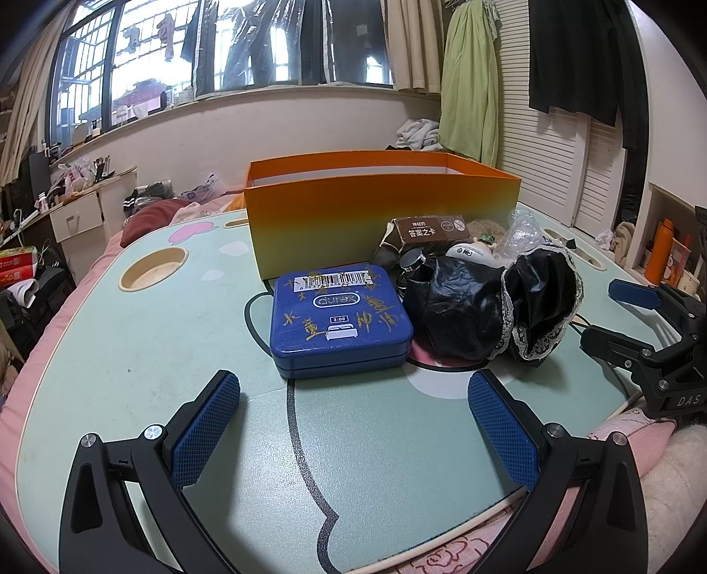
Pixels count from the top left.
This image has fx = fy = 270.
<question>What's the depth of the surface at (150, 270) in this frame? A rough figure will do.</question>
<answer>218 mm</answer>
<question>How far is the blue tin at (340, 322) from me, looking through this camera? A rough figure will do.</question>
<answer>120 mm</answer>
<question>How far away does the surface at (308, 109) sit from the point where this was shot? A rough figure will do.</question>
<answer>1176 mm</answer>
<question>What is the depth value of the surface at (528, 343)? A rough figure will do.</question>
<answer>101 mm</answer>
